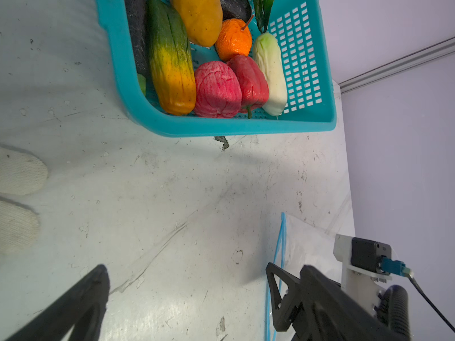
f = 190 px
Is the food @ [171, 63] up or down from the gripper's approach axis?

up

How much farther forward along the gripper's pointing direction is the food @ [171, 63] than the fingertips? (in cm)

16.4

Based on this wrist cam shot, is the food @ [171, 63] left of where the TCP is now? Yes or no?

Yes.

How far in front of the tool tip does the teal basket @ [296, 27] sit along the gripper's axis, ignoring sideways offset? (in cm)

34.9

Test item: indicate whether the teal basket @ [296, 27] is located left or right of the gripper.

right

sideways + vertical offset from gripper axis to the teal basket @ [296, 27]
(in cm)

right 16.5; up 14.4

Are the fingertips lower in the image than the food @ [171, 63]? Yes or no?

Yes.

